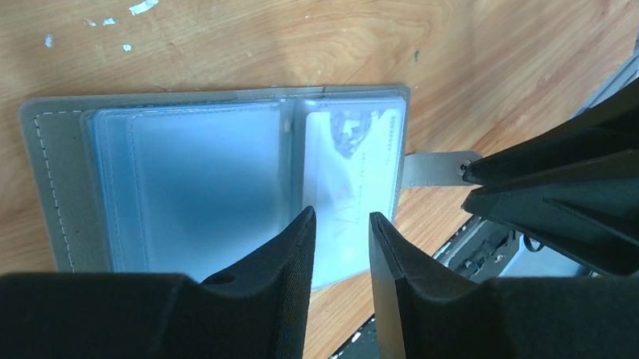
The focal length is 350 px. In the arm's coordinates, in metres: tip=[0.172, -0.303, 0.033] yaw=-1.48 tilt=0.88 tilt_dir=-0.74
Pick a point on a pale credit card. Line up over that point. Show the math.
Pale credit card: pixel (352, 158)
Spot straight below the gripper: (324, 207)
Gap right in the image: about 0.015 m
Gap up in the image: about 0.021 m
Image right, in the arm's axes = (cos(yaw), sin(yaw)) = (cos(-1.48), sin(-1.48)) = (0.091, -0.996)
Image up, in the arm's axes = (-sin(yaw), cos(yaw)) = (0.996, 0.091)
Move = gap right * image right + gap up * image up = 0.015 * (0.091, -0.996) + 0.021 * (0.996, 0.091) = (0.022, -0.013) m
Goal = tip + move = (0.172, -0.303) + (0.022, -0.013) = (0.194, -0.316) m
Length of the move = sqrt(0.022^2 + (-0.013)^2) = 0.026 m
Lined up before the move (within 0.02 m)? 0.026 >= 0.02, so no
